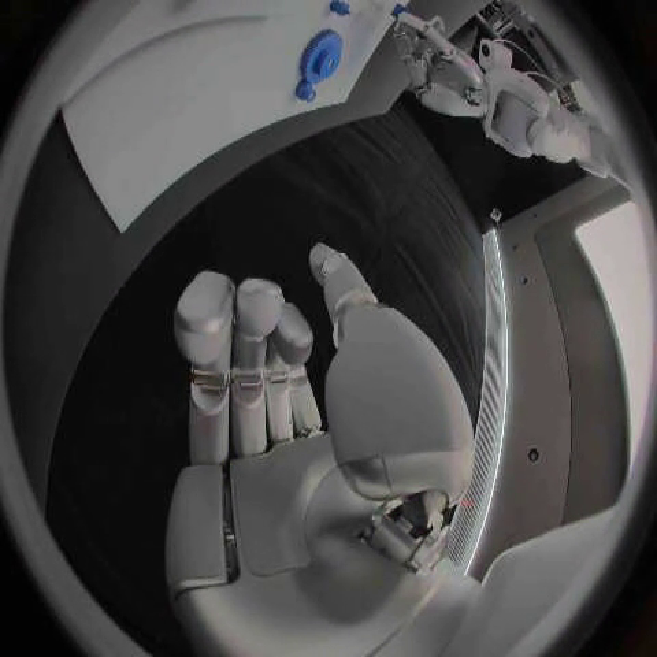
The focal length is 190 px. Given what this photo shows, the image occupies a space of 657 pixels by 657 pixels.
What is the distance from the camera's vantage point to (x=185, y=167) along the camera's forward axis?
122 millimetres

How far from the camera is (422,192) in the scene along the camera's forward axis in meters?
1.25

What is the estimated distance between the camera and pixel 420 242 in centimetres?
111.2

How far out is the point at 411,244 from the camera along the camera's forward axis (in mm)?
1056

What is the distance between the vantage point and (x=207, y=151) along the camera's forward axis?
0.13 m

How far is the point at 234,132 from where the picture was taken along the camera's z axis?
0.462 ft

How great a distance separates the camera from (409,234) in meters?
1.06
